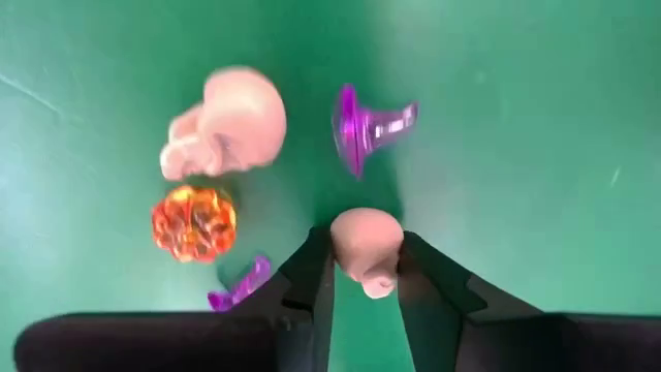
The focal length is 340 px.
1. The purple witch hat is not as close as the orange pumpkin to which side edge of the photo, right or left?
Left
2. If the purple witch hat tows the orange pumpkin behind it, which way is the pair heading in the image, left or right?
Right
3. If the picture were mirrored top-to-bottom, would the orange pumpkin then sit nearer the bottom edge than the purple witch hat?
No
